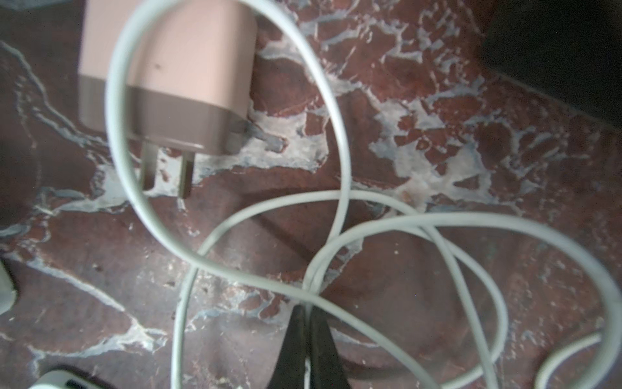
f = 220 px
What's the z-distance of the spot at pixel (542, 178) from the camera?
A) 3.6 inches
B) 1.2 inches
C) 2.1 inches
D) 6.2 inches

A)

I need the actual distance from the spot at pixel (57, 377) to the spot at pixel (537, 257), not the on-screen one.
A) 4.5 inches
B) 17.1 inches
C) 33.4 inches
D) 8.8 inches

D)

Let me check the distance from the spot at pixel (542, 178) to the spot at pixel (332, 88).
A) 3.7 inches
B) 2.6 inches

A)

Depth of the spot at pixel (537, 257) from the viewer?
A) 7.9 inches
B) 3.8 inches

B)

